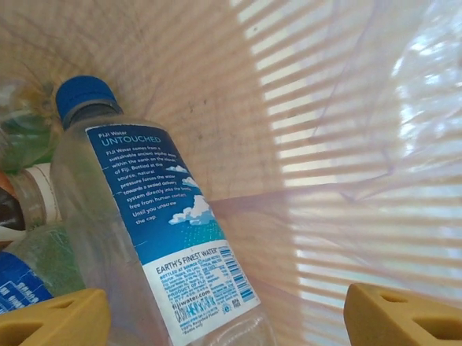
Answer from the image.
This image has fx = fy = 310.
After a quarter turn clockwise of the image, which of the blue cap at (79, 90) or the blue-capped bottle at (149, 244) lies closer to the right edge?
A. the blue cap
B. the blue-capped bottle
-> A. the blue cap
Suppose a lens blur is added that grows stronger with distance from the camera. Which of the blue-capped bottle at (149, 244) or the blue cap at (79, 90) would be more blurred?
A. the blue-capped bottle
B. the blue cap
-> B. the blue cap
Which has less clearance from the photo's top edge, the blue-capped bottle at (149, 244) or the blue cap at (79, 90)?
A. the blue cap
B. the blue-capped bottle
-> A. the blue cap
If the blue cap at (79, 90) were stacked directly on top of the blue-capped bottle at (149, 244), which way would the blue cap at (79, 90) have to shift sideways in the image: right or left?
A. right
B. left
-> A. right
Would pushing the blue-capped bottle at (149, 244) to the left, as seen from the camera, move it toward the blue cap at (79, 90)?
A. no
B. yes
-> B. yes
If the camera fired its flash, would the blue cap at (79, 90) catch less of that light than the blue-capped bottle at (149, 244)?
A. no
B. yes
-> B. yes
